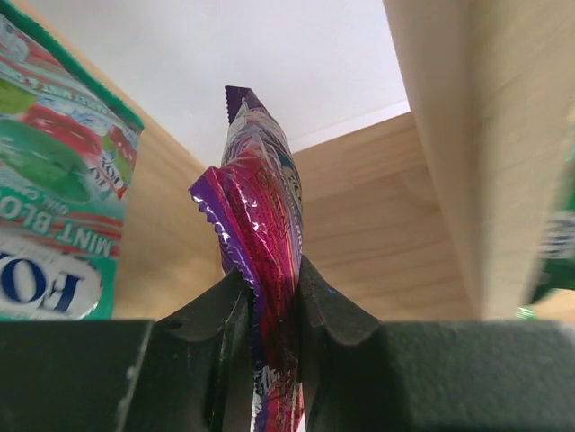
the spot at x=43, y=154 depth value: 7in
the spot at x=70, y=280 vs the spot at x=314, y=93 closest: The spot at x=70, y=280
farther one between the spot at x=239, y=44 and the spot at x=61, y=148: The spot at x=239, y=44
